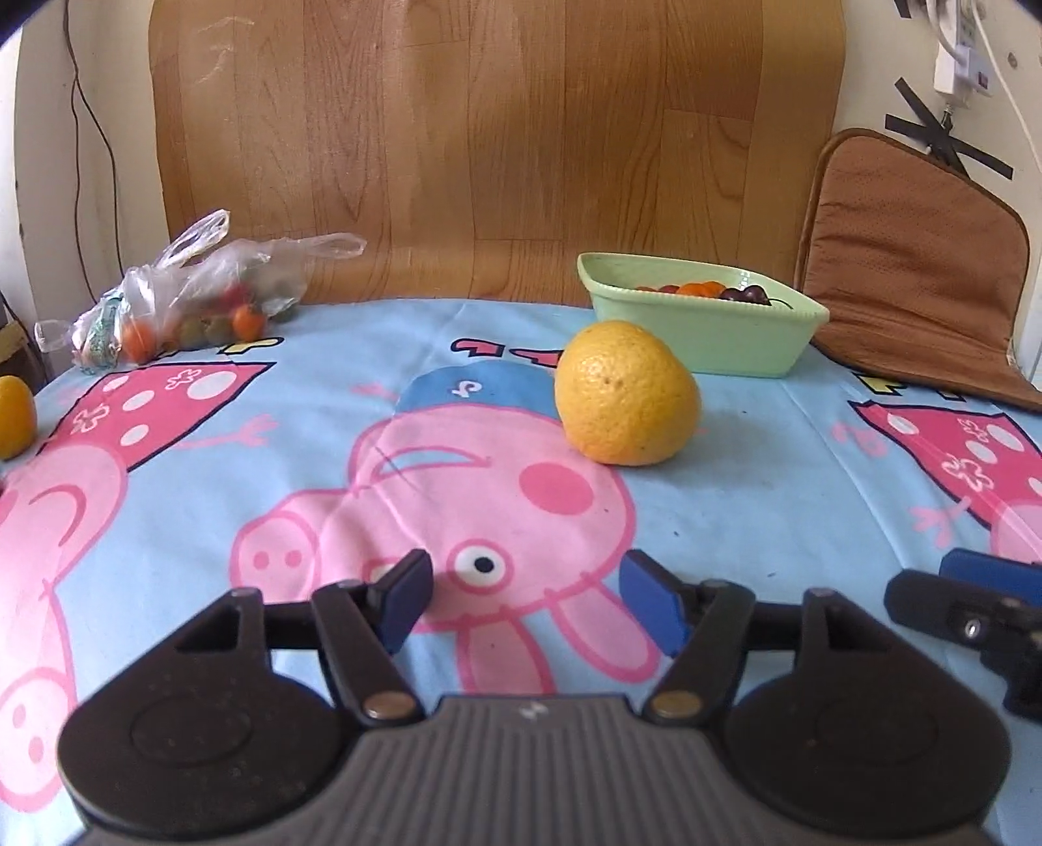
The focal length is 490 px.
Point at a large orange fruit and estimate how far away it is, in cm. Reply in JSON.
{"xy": [627, 392], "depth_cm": 18.1}
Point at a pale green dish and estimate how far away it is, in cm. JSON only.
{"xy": [701, 329], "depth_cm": 27.6}
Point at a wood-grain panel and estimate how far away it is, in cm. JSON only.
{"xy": [495, 150], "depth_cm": 38.9}
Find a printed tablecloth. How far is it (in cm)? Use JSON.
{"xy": [749, 515], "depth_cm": 18.7}
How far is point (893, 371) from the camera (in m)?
0.309
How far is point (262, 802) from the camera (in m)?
0.037
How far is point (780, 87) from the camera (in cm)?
31.0
